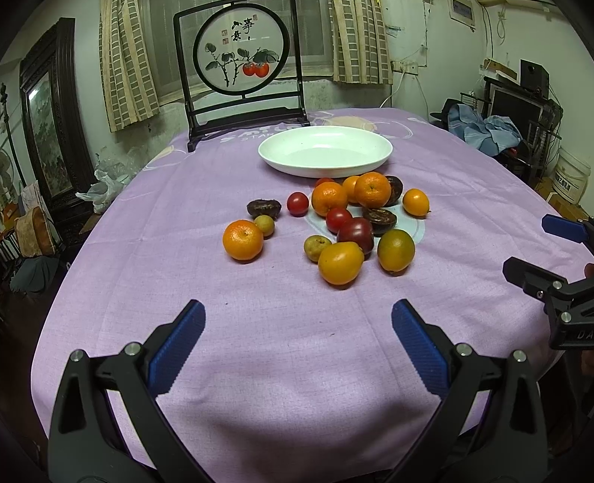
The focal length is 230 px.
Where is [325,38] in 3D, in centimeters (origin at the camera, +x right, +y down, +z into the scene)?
(16.4, -114.9, 91.7)

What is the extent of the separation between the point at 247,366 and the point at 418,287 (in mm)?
165

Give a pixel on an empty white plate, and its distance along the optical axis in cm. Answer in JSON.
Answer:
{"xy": [326, 151], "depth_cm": 44.9}

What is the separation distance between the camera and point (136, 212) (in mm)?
331

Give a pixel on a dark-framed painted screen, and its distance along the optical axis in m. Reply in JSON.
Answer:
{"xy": [243, 59], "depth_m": 0.484}

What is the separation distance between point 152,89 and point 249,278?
1282 mm

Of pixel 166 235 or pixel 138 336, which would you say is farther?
pixel 166 235

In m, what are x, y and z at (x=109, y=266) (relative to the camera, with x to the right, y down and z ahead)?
(-0.259, 0.036, 0.240)

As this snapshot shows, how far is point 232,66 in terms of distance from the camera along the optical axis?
0.503 meters

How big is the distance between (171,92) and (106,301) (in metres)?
1.326

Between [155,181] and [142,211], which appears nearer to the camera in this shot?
[142,211]

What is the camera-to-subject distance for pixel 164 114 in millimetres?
1027

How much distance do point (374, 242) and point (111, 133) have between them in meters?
1.627

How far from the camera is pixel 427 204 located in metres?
0.261

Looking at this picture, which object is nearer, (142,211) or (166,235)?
(166,235)

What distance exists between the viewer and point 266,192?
1.133ft

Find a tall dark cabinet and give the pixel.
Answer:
[51, 121]

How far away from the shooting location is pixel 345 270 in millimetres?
191

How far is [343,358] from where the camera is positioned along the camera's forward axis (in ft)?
0.500

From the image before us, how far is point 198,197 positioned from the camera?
35.1 cm
